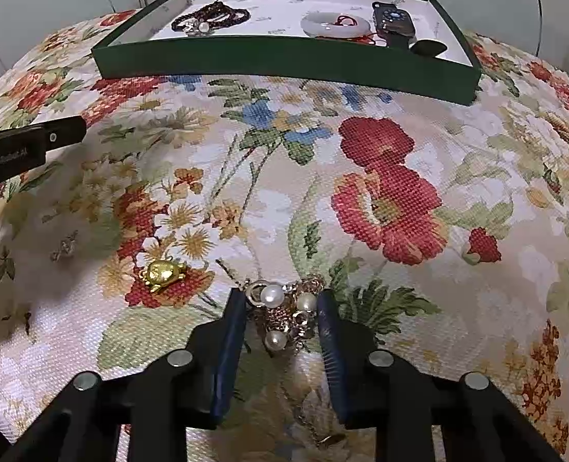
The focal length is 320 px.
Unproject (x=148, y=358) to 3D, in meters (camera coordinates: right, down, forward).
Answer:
(-0.057, 0.054, 0.117)

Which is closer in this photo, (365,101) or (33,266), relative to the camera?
(33,266)

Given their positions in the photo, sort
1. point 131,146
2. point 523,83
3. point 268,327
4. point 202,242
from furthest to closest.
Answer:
1. point 523,83
2. point 131,146
3. point 202,242
4. point 268,327

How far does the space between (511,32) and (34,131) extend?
0.542 m

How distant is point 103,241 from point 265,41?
169mm

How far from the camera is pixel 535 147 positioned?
0.181m

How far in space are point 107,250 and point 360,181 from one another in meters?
0.138

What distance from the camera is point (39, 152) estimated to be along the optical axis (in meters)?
0.105

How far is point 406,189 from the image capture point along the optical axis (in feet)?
0.527

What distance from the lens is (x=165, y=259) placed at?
5.61 inches

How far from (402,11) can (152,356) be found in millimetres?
357

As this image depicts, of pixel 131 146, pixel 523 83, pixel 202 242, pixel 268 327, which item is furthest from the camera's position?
pixel 523 83

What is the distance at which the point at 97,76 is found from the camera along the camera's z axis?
248 millimetres

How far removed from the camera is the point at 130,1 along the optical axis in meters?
0.394

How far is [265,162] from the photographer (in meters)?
0.172

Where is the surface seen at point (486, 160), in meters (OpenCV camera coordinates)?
(0.132, -0.045, 0.172)

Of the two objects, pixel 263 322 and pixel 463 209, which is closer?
pixel 263 322

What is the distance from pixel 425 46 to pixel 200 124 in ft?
0.514

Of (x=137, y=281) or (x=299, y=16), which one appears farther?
(x=299, y=16)

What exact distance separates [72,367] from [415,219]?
181 mm

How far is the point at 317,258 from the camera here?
0.463ft

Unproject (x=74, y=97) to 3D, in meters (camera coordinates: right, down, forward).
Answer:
(-0.198, -0.124, 0.231)

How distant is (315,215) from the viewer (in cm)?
15.3
